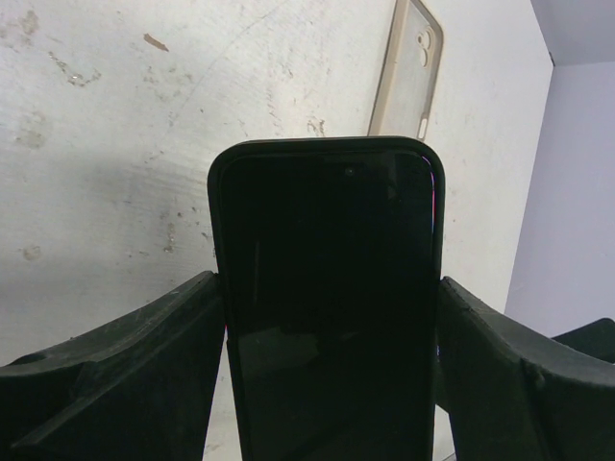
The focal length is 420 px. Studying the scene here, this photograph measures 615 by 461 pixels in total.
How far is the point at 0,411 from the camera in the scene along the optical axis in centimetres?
5.5

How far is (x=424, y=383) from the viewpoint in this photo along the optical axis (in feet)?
0.47

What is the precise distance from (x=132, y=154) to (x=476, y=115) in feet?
1.41

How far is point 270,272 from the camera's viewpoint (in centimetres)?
13.6

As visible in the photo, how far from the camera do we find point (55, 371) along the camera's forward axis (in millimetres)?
65

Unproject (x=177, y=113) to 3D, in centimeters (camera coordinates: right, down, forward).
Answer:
(-6.6, -6.0, 21.9)

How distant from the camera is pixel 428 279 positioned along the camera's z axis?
134 mm

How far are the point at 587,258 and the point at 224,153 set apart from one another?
78.1 centimetres

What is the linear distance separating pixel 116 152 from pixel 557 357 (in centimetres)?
19.4

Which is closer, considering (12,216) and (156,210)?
(12,216)

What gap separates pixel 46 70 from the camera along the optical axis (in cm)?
17.6

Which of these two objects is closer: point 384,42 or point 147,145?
point 147,145

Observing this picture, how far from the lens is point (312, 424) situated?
0.491ft

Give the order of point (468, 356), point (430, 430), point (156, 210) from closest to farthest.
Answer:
point (468, 356)
point (430, 430)
point (156, 210)

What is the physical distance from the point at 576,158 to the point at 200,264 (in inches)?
30.35

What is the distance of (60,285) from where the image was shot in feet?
0.63

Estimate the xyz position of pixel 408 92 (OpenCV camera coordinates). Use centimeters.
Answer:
(9.3, -12.6, 37.4)
